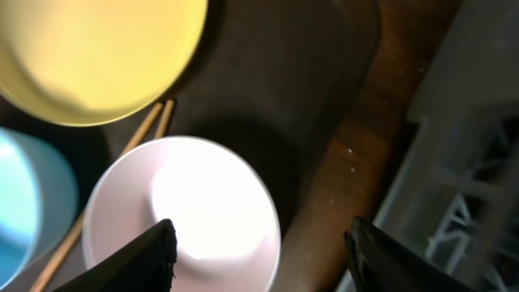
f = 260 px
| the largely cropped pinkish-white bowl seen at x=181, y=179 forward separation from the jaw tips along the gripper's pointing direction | 91 mm. |
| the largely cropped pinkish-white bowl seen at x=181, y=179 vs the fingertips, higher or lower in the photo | Higher. |
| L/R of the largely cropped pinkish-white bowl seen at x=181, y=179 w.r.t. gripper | Left. |
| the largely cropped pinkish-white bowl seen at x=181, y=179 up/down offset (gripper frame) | 31 mm down. |
